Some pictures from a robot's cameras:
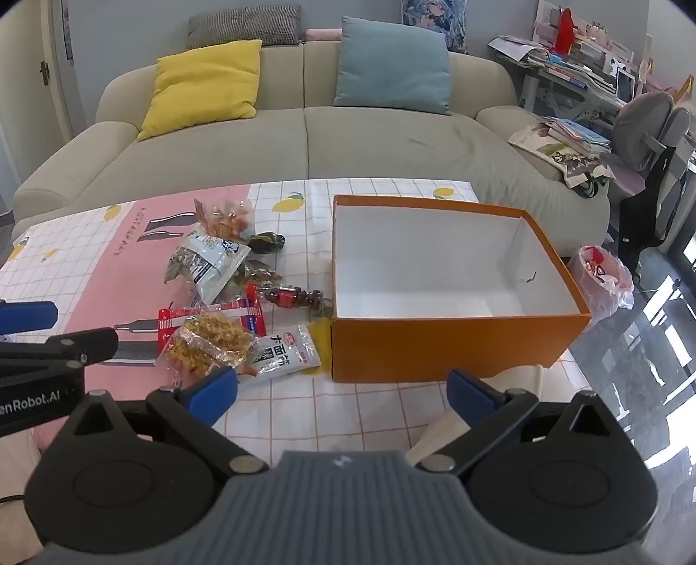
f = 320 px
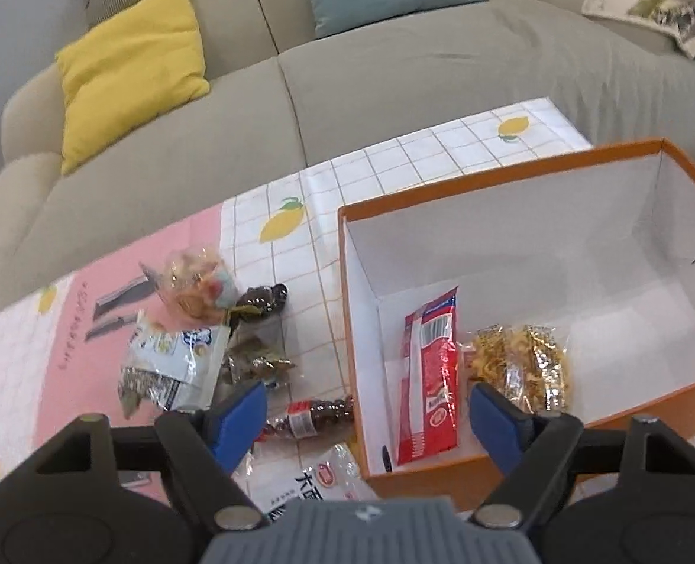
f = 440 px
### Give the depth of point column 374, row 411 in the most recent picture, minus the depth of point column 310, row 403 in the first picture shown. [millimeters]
-78 mm

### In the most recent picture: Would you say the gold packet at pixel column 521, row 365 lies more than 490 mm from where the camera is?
No

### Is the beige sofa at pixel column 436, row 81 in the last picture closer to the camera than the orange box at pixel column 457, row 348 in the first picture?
No

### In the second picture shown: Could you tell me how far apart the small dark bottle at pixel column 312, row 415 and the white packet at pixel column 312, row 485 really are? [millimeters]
About 53 mm

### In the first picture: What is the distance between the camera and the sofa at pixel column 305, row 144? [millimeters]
About 833 mm

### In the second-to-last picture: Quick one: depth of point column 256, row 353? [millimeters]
About 356 mm

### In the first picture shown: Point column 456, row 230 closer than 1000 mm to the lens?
Yes

